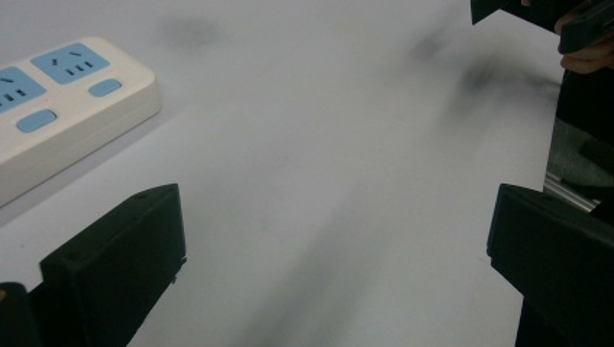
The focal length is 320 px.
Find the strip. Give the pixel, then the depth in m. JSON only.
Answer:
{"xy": [64, 101], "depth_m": 0.188}

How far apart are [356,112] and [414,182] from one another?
0.082 metres

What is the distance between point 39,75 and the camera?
0.196m

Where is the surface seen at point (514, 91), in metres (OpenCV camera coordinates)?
(0.234, -0.093, 0.352)

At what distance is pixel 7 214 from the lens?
174mm

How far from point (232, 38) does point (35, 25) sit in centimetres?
16.2

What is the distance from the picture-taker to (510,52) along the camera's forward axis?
405 millimetres

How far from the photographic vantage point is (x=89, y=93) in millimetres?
196

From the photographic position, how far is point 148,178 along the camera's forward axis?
0.203 meters

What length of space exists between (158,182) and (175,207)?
5.31 inches

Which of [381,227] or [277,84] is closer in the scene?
[381,227]

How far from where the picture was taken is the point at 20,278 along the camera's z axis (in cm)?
15.8

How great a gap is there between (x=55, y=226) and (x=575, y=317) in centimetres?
22.6

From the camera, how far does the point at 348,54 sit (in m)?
0.329

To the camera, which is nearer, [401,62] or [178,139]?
[178,139]

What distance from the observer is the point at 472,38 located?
40.7 centimetres

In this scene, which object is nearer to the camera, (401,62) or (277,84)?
(277,84)

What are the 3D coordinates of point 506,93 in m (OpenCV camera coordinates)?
(0.220, -0.089, 0.345)
